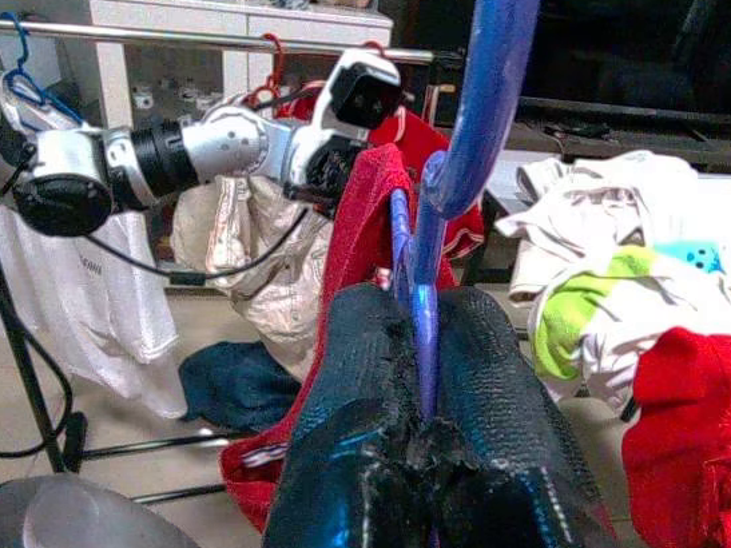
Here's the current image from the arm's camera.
The distance from the camera to the point at [76, 456] is 1163 millimetres.
The depth of the point at [225, 15] is 1265 millimetres.
The scene depth at the point at [287, 157] is 420 millimetres.
From the viewpoint of this photo, the point at [227, 7] is 1265 millimetres away.
The depth of the point at [320, 154] is 395 millimetres.
